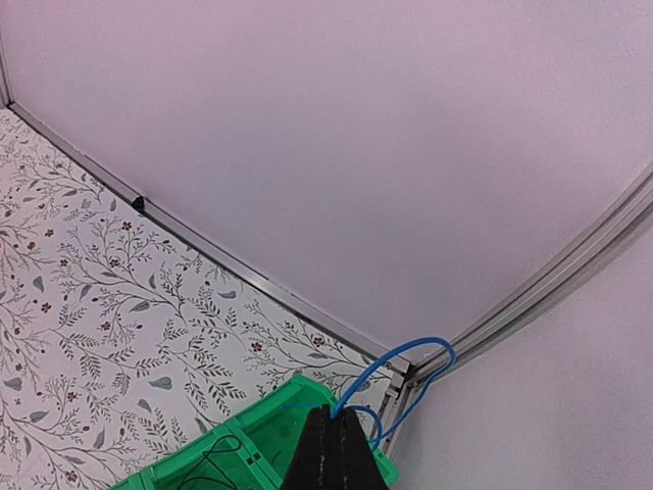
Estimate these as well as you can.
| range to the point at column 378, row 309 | 489 millimeters |
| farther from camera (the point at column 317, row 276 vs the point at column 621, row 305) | the point at column 317, row 276 |
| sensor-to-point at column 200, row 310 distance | 476 millimeters |
